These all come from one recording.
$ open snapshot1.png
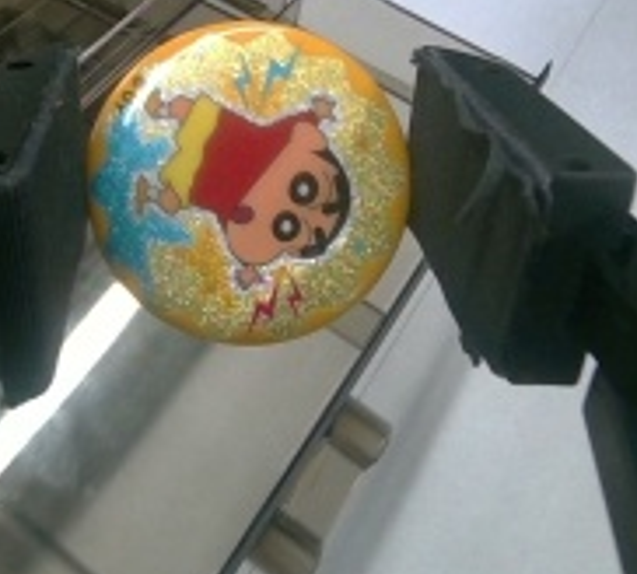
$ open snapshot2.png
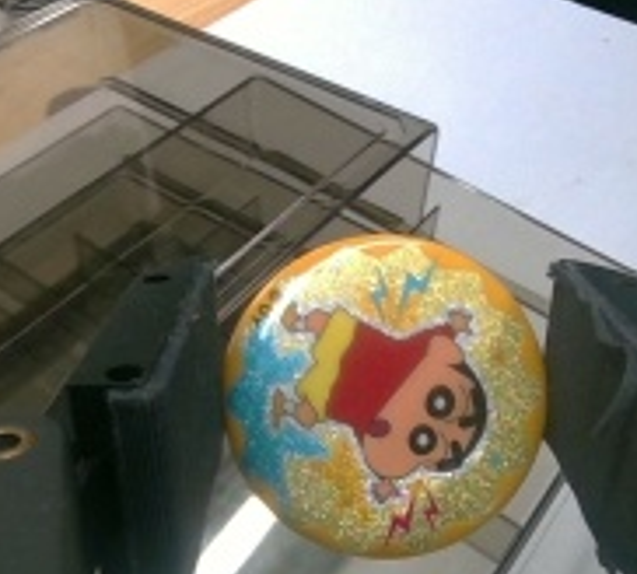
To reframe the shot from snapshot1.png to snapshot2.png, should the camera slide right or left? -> left
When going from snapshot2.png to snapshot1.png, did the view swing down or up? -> down
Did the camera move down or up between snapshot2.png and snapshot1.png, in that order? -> down
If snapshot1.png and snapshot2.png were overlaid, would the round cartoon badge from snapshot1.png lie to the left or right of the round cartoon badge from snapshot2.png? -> left
